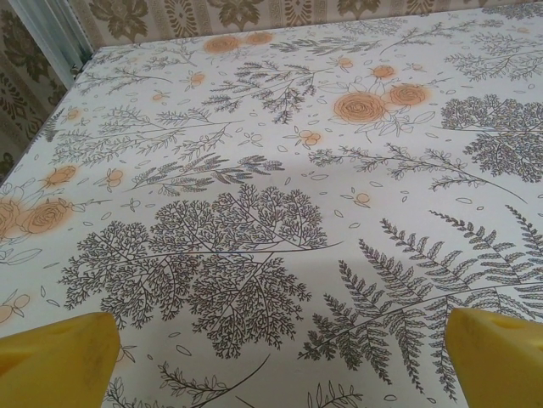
larger camera distance the point at <41, 13> or the point at <304, 203> = the point at <41, 13>
depth reading for the point at <457, 296> = 0.161 m
camera proximity the point at <47, 311> vs the point at <211, 393> = the point at <211, 393>
the point at <483, 189> depth value = 0.199 m
distance from camera to the point at <138, 395> = 0.148 m
Distance (the point at <41, 13>, the point at <47, 311>) = 0.365 m
